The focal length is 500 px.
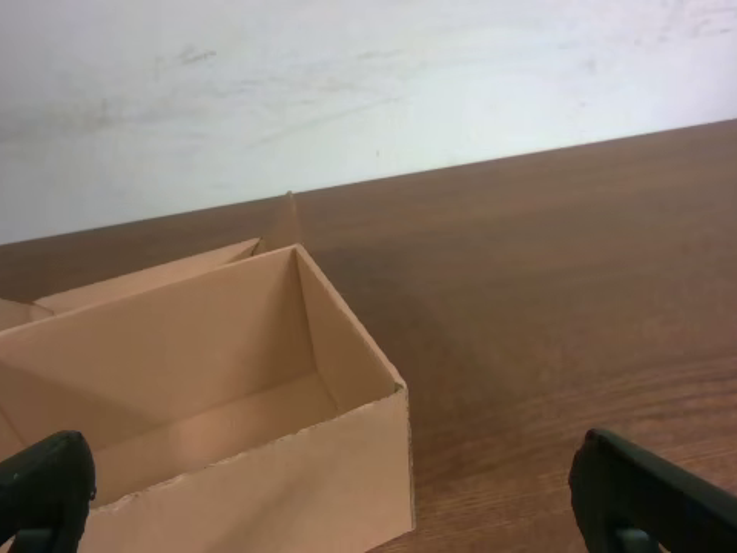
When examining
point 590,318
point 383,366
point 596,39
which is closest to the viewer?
point 383,366

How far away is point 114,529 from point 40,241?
1.715 ft

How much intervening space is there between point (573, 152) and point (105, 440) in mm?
596

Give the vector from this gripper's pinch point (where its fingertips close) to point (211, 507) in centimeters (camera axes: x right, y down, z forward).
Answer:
(-5.1, 4.9, 8.1)

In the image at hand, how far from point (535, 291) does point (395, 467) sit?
0.237 metres

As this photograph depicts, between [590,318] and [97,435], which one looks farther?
[590,318]

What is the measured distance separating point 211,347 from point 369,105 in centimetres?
37.9

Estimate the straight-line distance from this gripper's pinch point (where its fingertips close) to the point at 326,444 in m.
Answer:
0.095

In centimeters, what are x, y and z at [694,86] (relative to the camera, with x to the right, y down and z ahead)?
(41.0, -23.9, 64.6)

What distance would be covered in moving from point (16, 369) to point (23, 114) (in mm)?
381

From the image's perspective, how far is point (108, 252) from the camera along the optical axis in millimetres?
529

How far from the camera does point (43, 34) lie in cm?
47.5

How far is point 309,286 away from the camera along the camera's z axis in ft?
0.943

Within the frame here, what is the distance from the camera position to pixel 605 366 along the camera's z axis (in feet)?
1.078

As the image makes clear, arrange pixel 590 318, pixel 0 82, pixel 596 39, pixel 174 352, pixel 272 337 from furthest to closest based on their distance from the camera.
pixel 596 39 > pixel 0 82 > pixel 590 318 > pixel 272 337 > pixel 174 352

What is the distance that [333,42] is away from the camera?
0.535 meters

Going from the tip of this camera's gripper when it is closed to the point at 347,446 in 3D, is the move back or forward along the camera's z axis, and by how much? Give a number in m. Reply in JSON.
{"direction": "forward", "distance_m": 0.096}

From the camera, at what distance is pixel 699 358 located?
328mm

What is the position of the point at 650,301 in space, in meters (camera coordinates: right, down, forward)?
(0.208, 0.019, 0.380)

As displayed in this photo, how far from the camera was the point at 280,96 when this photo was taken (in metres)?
0.552

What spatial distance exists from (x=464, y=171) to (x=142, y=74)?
38.1cm

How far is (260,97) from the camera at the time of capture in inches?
21.60

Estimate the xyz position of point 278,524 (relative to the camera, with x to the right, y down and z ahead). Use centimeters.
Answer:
(-3.7, 10.0, 19.9)

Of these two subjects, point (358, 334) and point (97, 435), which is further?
point (97, 435)

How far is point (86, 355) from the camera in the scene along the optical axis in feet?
0.882

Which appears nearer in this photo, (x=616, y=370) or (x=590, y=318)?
(x=616, y=370)

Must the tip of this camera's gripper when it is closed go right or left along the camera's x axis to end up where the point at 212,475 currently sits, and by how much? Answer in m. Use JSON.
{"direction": "left", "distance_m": 0.048}
